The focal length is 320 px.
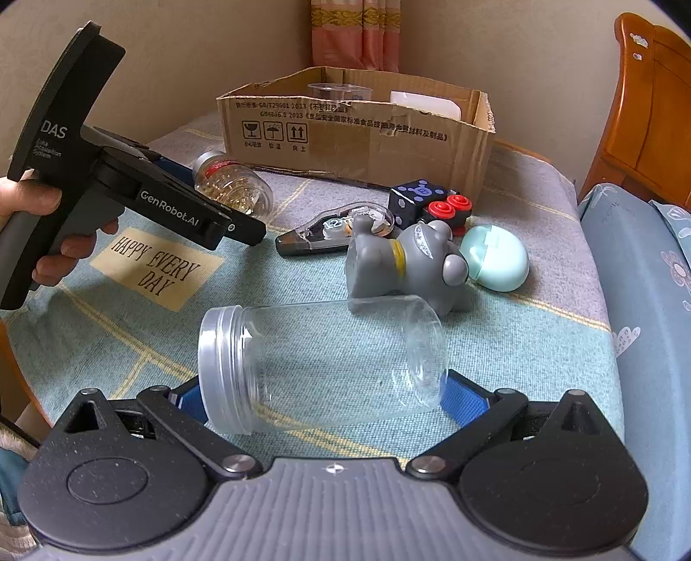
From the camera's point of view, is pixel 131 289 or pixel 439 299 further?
pixel 131 289

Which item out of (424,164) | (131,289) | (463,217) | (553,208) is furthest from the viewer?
(553,208)

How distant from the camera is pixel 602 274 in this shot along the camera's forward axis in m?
0.570

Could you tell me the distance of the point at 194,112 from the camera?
50.2 centimetres

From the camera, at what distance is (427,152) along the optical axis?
23.3 centimetres

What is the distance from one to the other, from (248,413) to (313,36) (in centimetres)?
91.6

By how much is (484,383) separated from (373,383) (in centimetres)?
8.1

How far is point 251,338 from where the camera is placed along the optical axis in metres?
0.104

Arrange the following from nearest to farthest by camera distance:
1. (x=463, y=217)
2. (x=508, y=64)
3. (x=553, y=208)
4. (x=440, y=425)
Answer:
(x=440, y=425) < (x=463, y=217) < (x=553, y=208) < (x=508, y=64)

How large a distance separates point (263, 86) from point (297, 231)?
0.227 meters

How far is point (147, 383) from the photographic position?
14.6 cm

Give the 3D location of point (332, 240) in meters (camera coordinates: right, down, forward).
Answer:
(-0.003, -0.038, 0.214)

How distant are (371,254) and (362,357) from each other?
6.7 cm

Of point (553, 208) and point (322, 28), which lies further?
point (322, 28)

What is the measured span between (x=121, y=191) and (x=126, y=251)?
0.115 meters

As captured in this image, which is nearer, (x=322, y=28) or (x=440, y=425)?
(x=440, y=425)

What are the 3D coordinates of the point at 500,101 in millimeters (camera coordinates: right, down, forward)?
(546, -655, 829)

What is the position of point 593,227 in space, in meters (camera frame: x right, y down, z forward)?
(0.713, -0.192, 0.669)

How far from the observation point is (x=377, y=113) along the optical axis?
8.82 inches

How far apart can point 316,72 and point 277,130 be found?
0.233 metres

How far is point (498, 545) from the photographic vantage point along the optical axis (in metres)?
0.034

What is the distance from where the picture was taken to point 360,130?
0.240 m

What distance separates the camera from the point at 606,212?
23.85 inches
